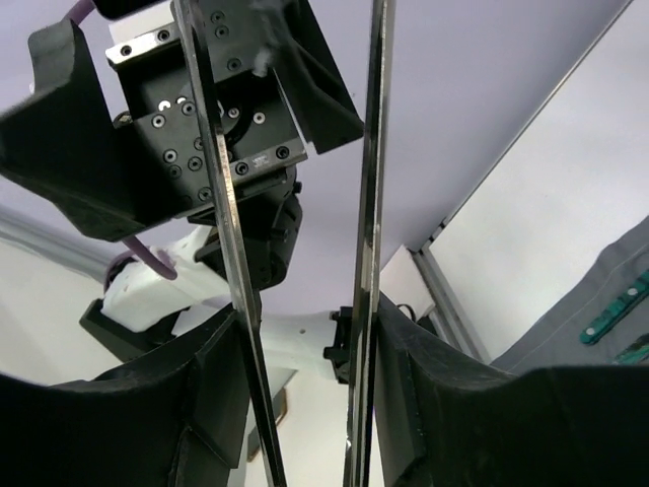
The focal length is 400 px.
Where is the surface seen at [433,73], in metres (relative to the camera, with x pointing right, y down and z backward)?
(0.156, -0.252, -0.581)

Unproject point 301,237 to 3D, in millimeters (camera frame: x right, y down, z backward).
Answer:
(-44, -15, -703)

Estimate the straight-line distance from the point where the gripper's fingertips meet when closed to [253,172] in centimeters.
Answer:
7.1

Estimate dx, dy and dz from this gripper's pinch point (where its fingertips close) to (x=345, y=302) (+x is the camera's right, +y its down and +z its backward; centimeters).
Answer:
(4.1, 8.9, -62.5)

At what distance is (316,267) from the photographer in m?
0.733

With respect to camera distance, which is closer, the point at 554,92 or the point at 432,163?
the point at 554,92

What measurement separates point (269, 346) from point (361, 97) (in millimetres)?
380

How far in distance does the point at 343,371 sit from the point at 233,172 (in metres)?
0.296

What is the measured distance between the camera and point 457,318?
0.507 meters

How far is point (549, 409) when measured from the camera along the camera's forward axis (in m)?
0.034

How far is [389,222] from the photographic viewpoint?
0.693m

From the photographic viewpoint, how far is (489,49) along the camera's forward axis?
0.568 meters

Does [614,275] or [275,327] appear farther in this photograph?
[275,327]

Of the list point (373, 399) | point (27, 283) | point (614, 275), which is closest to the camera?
point (373, 399)

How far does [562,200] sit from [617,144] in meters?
0.074

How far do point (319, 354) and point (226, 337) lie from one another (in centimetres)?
34.0

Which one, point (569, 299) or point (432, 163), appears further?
point (432, 163)

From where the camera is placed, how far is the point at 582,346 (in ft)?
1.119

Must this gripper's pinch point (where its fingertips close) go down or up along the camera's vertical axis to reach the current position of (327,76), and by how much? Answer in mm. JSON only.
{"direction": "up", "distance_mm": 92}

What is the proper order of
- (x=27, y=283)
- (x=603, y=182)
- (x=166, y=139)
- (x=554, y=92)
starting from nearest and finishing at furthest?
(x=166, y=139) → (x=603, y=182) → (x=554, y=92) → (x=27, y=283)

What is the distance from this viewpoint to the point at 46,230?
658 millimetres

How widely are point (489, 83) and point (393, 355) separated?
1.995ft

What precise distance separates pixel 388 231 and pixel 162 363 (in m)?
0.639

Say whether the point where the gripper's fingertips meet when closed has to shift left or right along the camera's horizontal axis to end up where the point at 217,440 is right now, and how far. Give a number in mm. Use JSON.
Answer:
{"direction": "left", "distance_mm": 20}

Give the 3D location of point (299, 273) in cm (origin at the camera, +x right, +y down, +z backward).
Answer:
(-4.9, 4.9, -73.8)

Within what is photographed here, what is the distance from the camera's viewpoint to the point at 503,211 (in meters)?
0.524

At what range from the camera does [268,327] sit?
0.452 metres
